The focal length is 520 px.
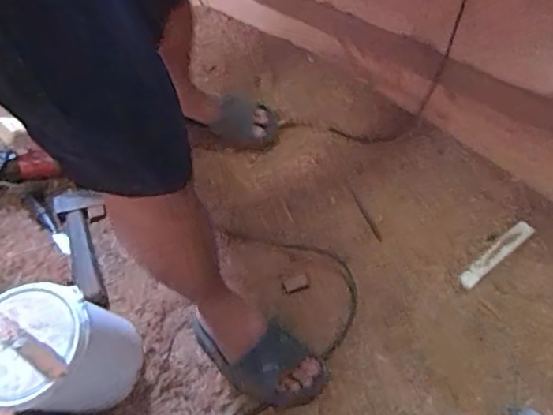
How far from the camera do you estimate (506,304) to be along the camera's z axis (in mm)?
924

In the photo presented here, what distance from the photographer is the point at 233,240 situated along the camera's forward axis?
1133 mm

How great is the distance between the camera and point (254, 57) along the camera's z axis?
137.2 cm

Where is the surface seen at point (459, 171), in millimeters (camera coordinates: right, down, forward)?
(398, -78, 1060)

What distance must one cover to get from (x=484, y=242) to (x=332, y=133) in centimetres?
43.6

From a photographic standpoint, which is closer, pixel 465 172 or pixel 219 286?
pixel 219 286

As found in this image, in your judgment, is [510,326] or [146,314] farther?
[146,314]

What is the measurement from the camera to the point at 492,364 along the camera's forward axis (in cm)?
87.3

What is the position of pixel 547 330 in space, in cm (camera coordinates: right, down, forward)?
(50.0, 22.8, 87.3)

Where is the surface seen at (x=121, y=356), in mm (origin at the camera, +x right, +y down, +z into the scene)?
(-248, 249, 924)

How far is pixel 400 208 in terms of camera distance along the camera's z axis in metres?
1.083

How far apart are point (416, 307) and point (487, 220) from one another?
230 mm

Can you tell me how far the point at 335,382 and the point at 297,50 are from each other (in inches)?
31.97

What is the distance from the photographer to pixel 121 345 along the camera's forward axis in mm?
915

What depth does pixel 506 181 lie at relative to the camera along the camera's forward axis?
1009 mm

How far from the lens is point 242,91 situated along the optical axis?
1355 millimetres

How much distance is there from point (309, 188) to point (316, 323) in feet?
1.061

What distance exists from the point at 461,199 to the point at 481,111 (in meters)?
0.185

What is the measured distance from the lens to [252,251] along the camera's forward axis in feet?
3.624

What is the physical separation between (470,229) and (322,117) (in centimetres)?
44.4
